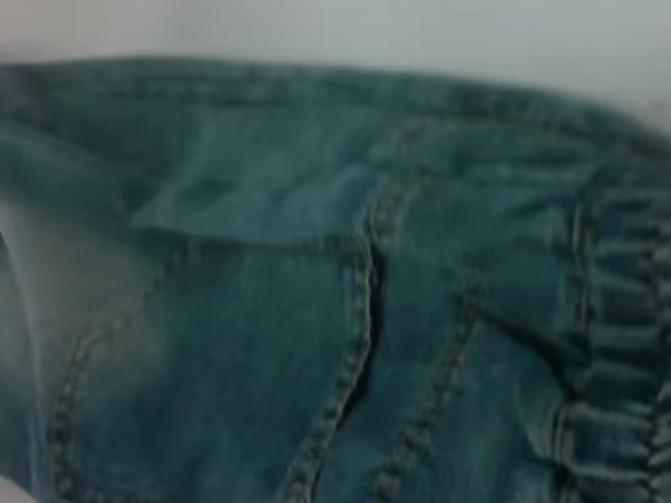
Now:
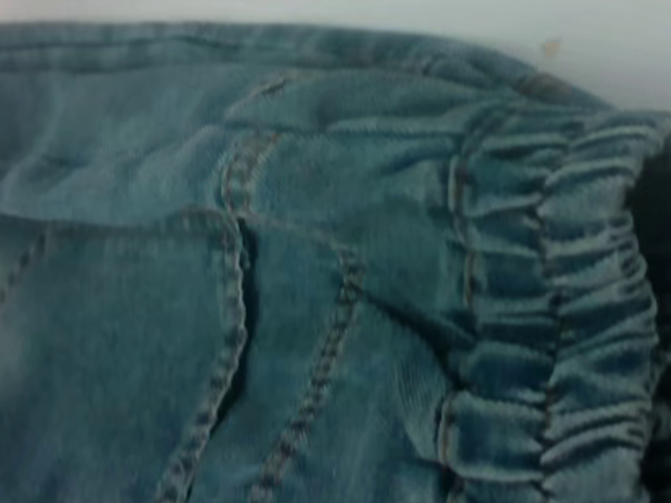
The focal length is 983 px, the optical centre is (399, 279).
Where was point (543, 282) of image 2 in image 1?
[654, 314]
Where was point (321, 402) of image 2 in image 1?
[443, 405]
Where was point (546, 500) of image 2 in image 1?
[652, 496]
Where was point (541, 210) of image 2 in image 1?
[656, 254]
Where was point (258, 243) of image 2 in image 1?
[386, 264]
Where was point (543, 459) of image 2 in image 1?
[650, 462]
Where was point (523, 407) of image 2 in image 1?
[633, 418]
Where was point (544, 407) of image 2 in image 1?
[653, 418]
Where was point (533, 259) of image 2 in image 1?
[646, 294]
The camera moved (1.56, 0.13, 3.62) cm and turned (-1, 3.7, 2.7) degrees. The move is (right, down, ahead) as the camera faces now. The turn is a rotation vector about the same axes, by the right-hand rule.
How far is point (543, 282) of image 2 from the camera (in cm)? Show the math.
In image 1: (654, 314)
Lens distortion: small
Without the rotation = (654, 314) rotated by (1, -3.7, -2.7) degrees = (588, 286)
Shift in x = 588 - 543 = 45 px
Pixels from centre = 588 - 399 = 189 px
Depth = (focal length · move right - pixels from centre · move ahead) / shift = (983 · 1.56 - 189 · 3.62) / 45 = (1533.48 - 684.18) / 45 = 849.3 / 45 = 18.9 cm
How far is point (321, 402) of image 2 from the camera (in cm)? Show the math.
In image 1: (443, 405)
Lens distortion: small
Without the rotation = (443, 405) rotated by (1, -3.7, -2.7) degrees = (385, 387)
Shift in x = 385 - 321 = 64 px
Pixels from centre = 385 - 399 = -14 px
Depth = (focal length · move right - pixels from centre · move ahead) / shift = (983 · 1.56 - (-14) · 3.62) / 64 = (1533.48 - (-50.68)) / 64 = 1584.16 / 64 = 24.8 cm
